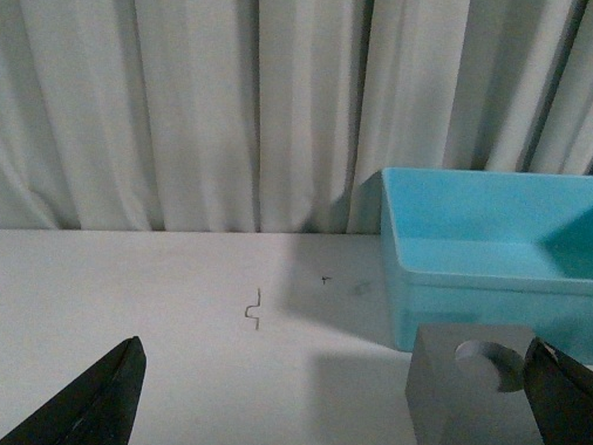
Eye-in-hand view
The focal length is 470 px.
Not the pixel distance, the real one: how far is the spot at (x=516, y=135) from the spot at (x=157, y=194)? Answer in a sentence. It's about 465 millimeters.
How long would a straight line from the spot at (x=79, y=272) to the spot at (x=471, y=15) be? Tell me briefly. Just about 545 millimeters.
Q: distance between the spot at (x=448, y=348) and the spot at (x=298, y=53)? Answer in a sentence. The distance is about 347 millimeters.
